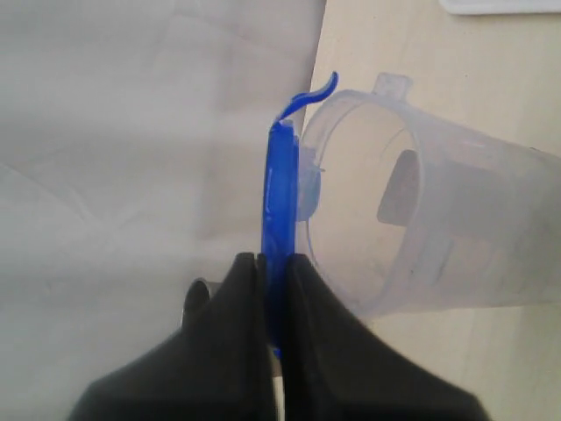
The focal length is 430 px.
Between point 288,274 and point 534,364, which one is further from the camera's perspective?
point 534,364

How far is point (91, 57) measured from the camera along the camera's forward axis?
17.49 inches

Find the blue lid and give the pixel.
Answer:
[280, 194]

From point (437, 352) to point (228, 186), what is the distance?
300 mm

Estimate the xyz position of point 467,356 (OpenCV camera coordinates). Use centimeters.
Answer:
(12.9, 11.3, 29.7)

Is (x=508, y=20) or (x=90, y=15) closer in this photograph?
(x=508, y=20)

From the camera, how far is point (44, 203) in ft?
1.474

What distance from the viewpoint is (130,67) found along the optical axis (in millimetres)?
461

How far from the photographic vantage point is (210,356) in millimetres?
66

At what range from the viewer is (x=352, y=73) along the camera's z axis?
0.461 metres

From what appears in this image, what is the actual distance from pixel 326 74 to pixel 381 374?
480mm

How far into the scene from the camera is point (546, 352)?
249 mm

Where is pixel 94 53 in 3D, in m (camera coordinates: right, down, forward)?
(-0.189, -0.140, 0.445)

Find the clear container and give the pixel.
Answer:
[438, 238]

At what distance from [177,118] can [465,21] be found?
0.305m

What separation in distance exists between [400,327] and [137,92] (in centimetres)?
35.2

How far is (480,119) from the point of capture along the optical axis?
1.003 feet

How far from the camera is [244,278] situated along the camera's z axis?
103 mm

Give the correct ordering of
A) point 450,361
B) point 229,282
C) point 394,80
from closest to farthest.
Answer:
point 229,282, point 450,361, point 394,80
